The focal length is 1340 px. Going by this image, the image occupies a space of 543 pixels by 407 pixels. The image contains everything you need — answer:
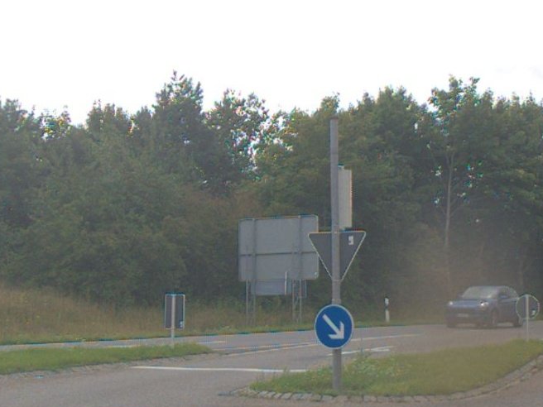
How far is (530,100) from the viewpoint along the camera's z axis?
75.3 meters

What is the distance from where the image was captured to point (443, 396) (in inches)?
720

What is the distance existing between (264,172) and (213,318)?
1368cm

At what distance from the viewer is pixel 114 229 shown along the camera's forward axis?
49.0 meters

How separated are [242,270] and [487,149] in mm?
24626

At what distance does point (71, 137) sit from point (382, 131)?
17.1 m

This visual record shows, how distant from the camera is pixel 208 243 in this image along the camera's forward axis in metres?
52.9

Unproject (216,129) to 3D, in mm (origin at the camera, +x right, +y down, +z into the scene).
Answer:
(-2734, -3517, 67051)

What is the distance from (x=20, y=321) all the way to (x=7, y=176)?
66.3 feet

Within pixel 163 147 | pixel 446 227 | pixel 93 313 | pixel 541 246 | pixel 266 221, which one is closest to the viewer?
pixel 93 313

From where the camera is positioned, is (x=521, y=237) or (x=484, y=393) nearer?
(x=484, y=393)

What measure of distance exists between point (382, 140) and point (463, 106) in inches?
413

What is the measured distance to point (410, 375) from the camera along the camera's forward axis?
20.7 metres

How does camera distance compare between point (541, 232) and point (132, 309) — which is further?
point (541, 232)

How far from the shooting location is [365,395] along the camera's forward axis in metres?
17.9

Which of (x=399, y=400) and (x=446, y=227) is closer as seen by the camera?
(x=399, y=400)

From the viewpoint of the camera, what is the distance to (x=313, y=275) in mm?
48789

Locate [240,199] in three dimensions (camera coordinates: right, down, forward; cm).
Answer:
(-133, -13, 5695)

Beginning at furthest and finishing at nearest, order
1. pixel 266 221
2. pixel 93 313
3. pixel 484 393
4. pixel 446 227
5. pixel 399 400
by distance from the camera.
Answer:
1. pixel 446 227
2. pixel 266 221
3. pixel 93 313
4. pixel 484 393
5. pixel 399 400

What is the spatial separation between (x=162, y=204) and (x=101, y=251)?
531 centimetres

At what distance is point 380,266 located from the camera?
204ft

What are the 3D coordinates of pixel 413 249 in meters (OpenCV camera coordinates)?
(6.88, 2.13, 64.45)

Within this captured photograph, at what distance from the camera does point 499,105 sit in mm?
73791
